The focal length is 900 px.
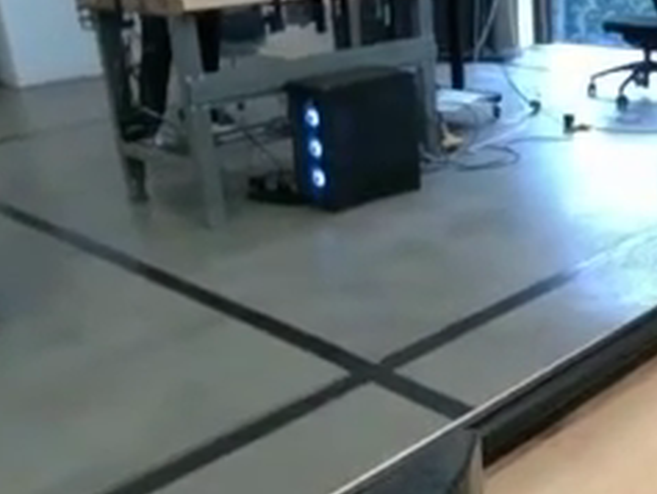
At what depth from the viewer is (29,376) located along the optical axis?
2.57m

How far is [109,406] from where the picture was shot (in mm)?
2353

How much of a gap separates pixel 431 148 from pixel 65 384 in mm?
1980

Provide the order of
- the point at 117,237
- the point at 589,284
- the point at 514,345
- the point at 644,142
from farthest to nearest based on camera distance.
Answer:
the point at 644,142 > the point at 117,237 > the point at 589,284 > the point at 514,345

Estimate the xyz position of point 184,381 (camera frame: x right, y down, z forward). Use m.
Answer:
(-0.352, 0.347, 2.422)

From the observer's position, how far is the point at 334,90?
11.187 feet

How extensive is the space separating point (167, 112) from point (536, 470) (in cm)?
348.2

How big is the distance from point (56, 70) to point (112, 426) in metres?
4.11

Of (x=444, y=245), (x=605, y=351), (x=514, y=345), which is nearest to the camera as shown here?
(x=605, y=351)

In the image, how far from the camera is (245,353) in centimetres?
251.2

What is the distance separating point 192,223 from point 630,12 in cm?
290.5

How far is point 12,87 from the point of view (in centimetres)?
608.5

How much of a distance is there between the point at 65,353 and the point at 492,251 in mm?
1317

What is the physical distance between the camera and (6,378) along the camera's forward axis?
102.03 inches

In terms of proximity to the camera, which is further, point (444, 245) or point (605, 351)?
point (444, 245)

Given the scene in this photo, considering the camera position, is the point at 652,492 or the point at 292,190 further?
the point at 292,190

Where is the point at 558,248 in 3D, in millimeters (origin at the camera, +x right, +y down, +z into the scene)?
(769, 1, 2938)

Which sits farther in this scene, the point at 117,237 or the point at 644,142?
the point at 644,142

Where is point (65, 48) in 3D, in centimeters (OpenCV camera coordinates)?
(-151.0, -117.3, 594.5)

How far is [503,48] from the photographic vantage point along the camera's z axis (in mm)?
5627

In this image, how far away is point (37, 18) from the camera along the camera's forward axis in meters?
5.85

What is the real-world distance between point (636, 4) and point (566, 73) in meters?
0.56

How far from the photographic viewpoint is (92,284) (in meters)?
3.15
